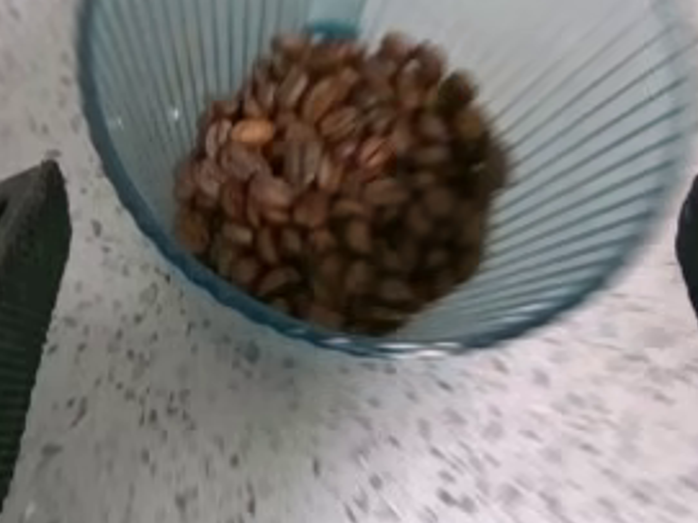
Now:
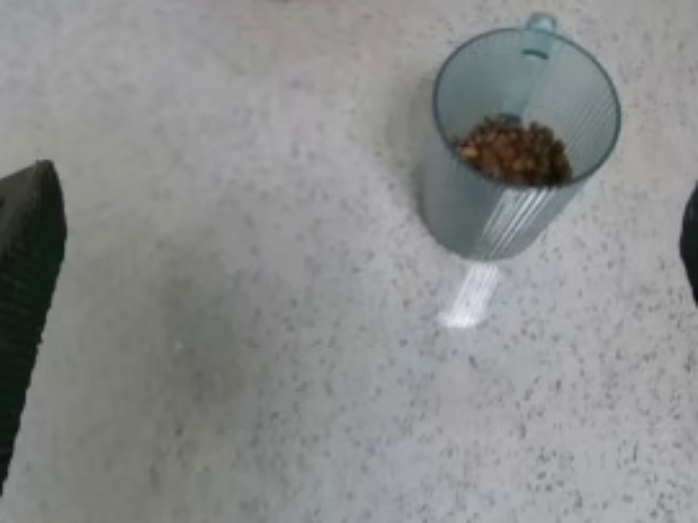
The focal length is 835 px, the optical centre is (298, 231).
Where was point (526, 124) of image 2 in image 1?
[372, 42]
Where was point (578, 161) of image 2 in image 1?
[528, 131]
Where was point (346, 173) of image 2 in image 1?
out of view
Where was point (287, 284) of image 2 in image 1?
out of view
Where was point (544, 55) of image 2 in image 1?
out of view
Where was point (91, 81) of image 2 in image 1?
out of view
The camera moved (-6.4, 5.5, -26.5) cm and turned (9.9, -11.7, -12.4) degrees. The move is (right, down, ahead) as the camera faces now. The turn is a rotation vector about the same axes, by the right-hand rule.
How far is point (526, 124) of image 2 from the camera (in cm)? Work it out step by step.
Match in image 1: (372, 42)
Lens distortion: small
Corrected for the turn = (372, 42) rotated by (-9.9, 11.7, 12.4) degrees = (570, 223)
Disparity in y = 223 - 124 = 99 px
Pixels from centre = 223 - 231 = -8 px
Depth = (focal length * move down - pixels from centre * move ahead) / disparity = (835 * 5.5 - (-8) * (-26.5)) / 99 = (4592.5 - 212) / 99 = 4380.5 / 99 = 44.2 cm
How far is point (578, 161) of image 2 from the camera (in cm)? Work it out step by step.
Match in image 1: (528, 131)
Lens distortion: small
Corrected for the turn = (528, 131) rotated by (-9.9, 11.7, 12.4) degrees = (726, 348)
Disparity in y = 348 - 161 = 187 px
Pixels from centre = 348 - 231 = 117 px
Depth = (focal length * move down - pixels from centre * move ahead) / disparity = (835 * 5.5 - 117 * (-26.5)) / 187 = (4592.5 - (-3100.5)) / 187 = 7693 / 187 = 41.1 cm
